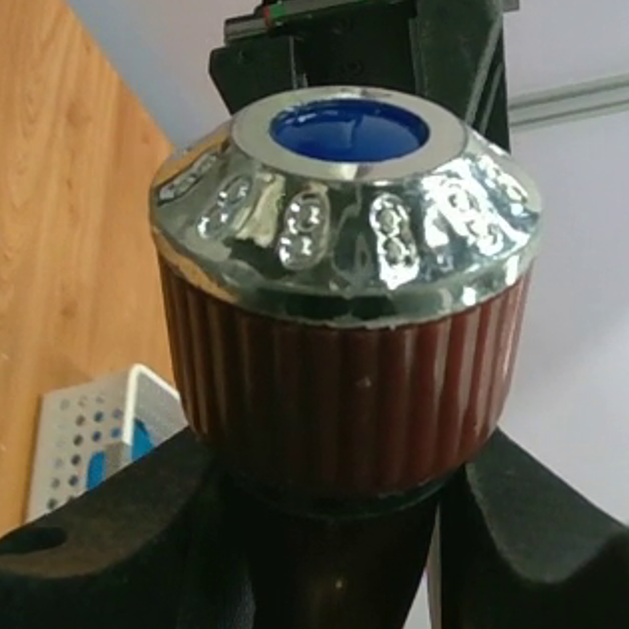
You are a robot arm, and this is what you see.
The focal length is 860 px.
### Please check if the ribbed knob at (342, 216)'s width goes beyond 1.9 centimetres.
yes

